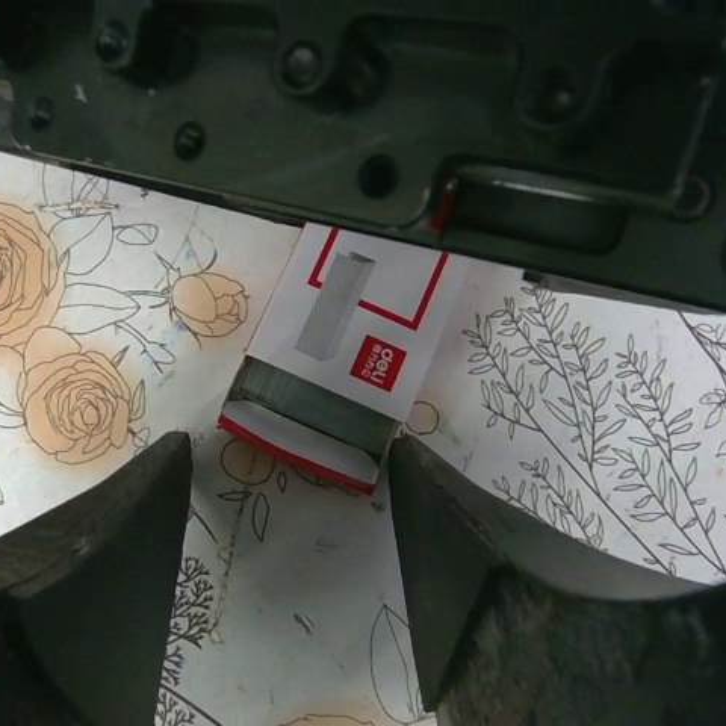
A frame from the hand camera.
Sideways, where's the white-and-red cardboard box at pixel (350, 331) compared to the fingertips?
right by 1.4 centimeters

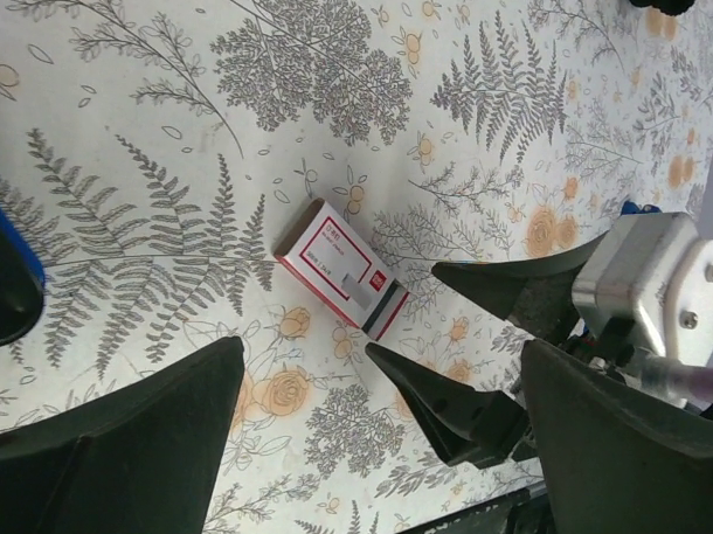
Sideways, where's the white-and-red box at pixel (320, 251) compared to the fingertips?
left by 3.5 centimeters

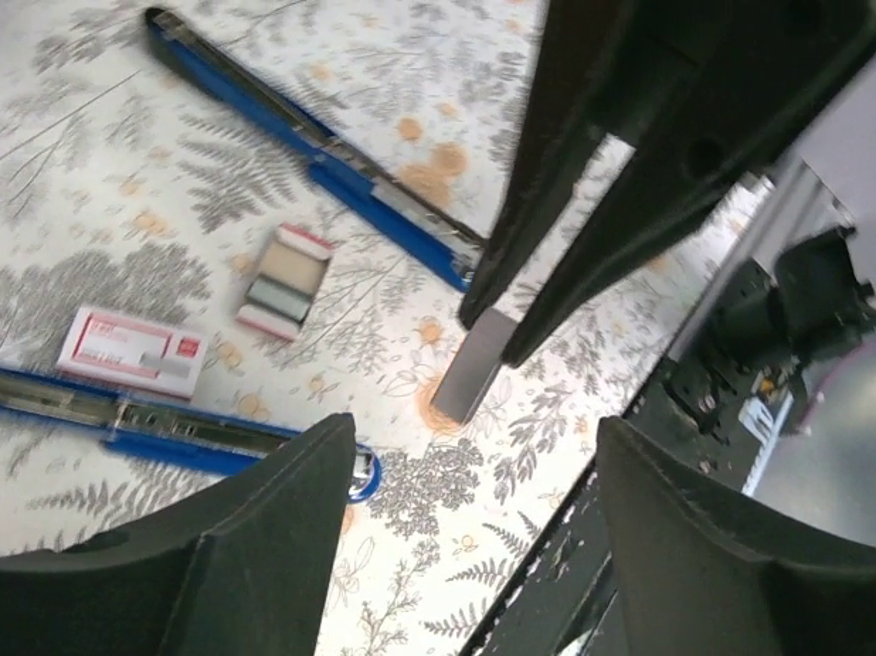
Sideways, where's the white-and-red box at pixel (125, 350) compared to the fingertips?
left by 19.6 centimeters

